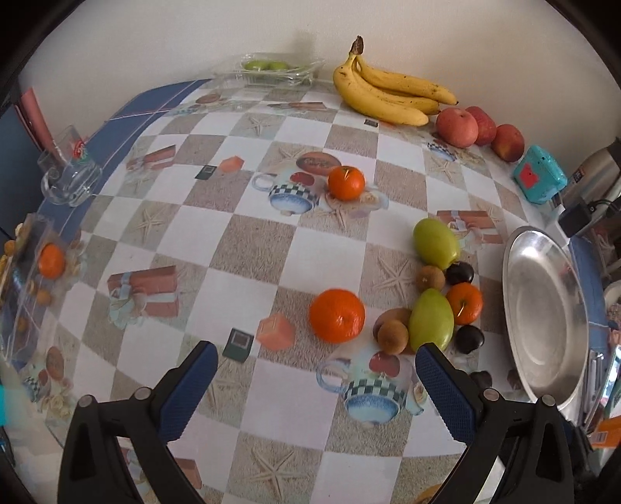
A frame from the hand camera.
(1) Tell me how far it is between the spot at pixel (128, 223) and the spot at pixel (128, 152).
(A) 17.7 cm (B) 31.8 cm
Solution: A
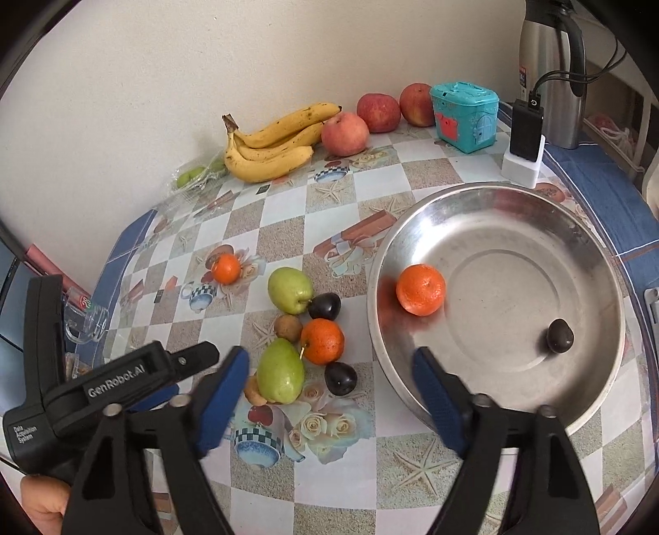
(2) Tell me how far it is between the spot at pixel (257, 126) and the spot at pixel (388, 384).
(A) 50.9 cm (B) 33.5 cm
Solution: A
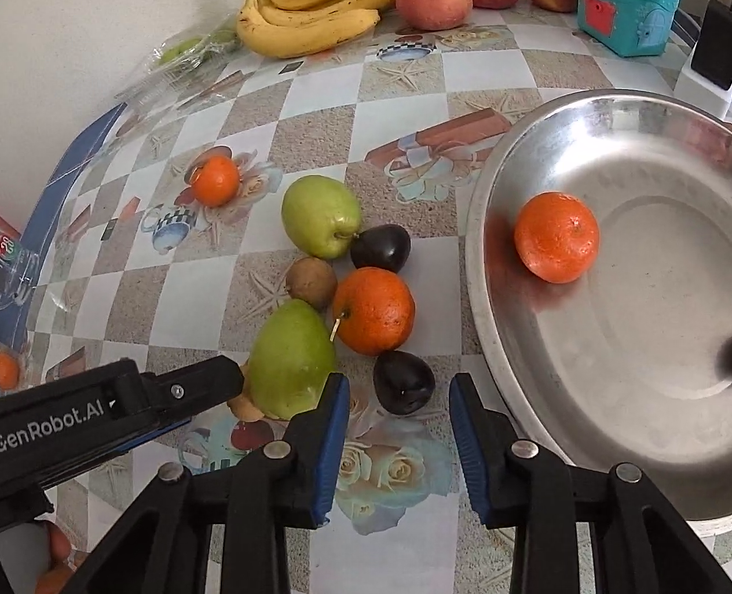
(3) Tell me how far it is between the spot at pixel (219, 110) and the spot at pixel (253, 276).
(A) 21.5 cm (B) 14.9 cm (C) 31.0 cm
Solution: A
